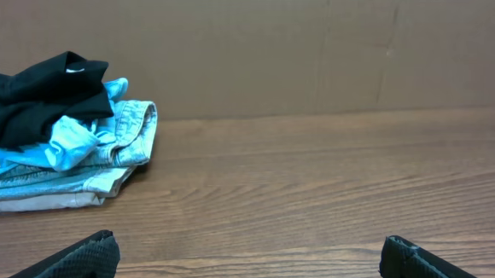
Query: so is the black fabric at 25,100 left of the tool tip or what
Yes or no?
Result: yes
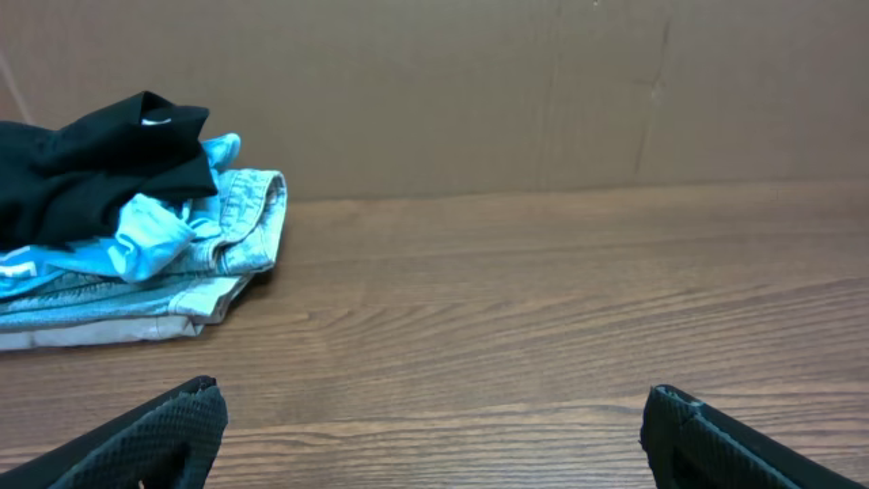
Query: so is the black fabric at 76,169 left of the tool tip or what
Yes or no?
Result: yes
